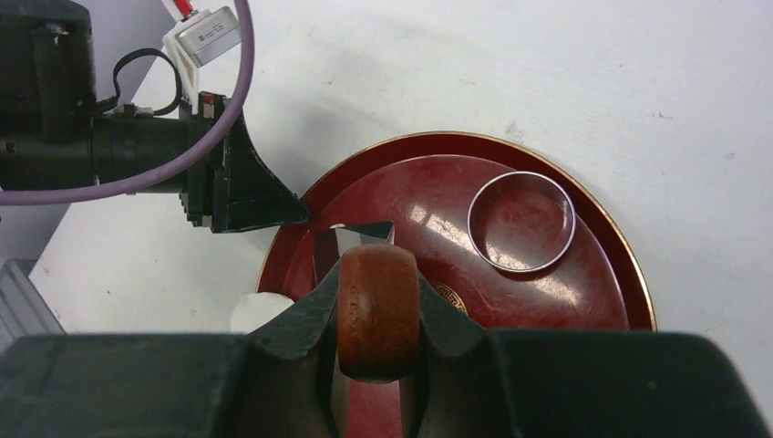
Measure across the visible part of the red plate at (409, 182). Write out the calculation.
Real span: about 25.4 cm
Edges: (308, 206), (630, 251)
Apparent span = sqrt((630 - 308)^2 + (251 - 206)^2) = 325 px
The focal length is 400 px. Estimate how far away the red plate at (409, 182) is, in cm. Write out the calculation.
Distance from the camera = focal length * real span / apparent span = 400 * 25.4 / 325 = 31.3 cm
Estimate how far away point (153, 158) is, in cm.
27.0
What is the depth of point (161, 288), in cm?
43.5
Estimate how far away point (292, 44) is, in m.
0.44
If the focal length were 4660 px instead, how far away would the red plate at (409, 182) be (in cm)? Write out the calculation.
Distance from the camera = focal length * real span / apparent span = 4660 * 25.4 / 325 = 364.2 cm
